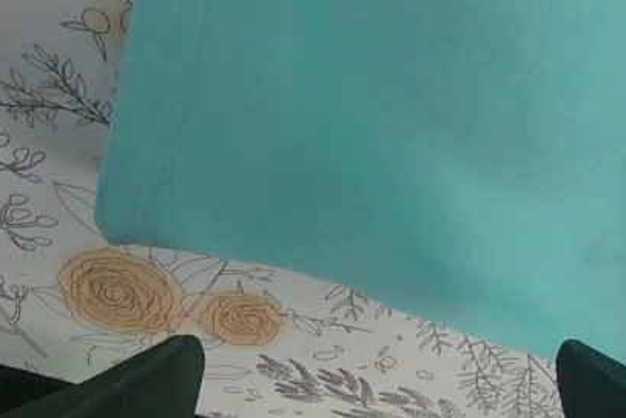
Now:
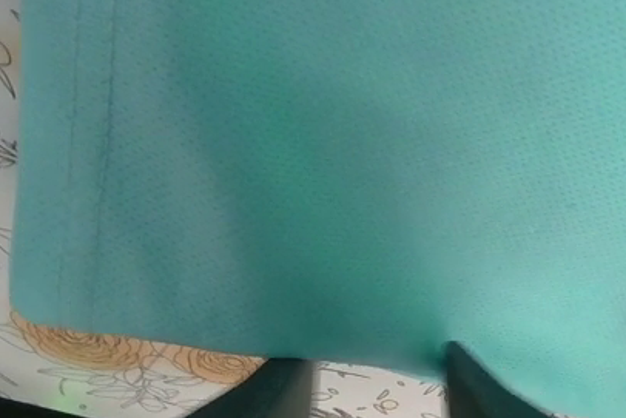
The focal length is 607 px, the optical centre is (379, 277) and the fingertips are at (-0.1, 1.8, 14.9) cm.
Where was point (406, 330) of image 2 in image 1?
[407, 267]
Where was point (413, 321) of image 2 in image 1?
[413, 258]
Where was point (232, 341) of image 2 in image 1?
[275, 257]
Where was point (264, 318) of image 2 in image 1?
[303, 236]
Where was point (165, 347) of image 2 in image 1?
[195, 303]
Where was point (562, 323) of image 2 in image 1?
[536, 264]
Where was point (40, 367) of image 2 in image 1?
[73, 335]
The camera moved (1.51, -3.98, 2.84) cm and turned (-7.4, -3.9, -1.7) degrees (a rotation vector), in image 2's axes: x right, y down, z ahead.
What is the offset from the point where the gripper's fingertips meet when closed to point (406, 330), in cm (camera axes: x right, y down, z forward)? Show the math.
Same point in image 1: (407, 267)
Lens distortion: small
Without the rotation = (407, 267) rotated by (7.4, 3.9, 1.7) degrees = (451, 189)
Disparity in y = 189 - 330 = -141 px
Pixels from centre = 189 - 277 = -88 px
Depth = (focal length × move down - pixels from centre × move ahead) / disparity = (607 × (-3.98) - (-88) × 2.84) / (-141) = (-2415.86 - (-249.92)) / (-141) = -2165.94 / (-141) = 15.4 cm
Right of the camera = (x - centre x) × depth / focal length = (406 - 379) × 15.4 / 607 = 0.7 cm
Down from the camera = (y - centre y) × depth / focal length = (330 - 277) × 15.4 / 607 = 1.3 cm
Offset = (right, down, depth) - fingertips = (0.7, 1.3, 15.4) - (-0.1, 1.8, 14.9) = (0.8, -0.5, 0.5) cm
Would the fingertips close on that exact spot? maybe
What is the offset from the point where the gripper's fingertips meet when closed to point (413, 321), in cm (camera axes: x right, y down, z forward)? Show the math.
Same point in image 1: (413, 258)
Lens distortion: small
Without the rotation = (413, 258) rotated by (7.4, 3.9, 1.7) degrees = (457, 180)
Disparity in y = 180 - 321 = -141 px
Pixels from centre = 180 - 277 = -97 px
Depth = (focal length × move down - pixels from centre × move ahead) / disparity = (607 × (-3.98) - (-97) × 2.84) / (-141) = (-2415.86 - (-275.48)) / (-141) = -2140.38 / (-141) = 15.2 cm
Right of the camera = (x - centre x) × depth / focal length = (413 - 379) × 15.2 / 607 = 0.9 cm
Down from the camera = (y - centre y) × depth / focal length = (321 - 277) × 15.2 / 607 = 1.1 cm
Offset = (right, down, depth) - fingertips = (0.9, 1.1, 15.2) - (-0.1, 1.8, 14.9) = (1.0, -0.7, 0.3) cm
Would the fingertips close on that exact spot? maybe
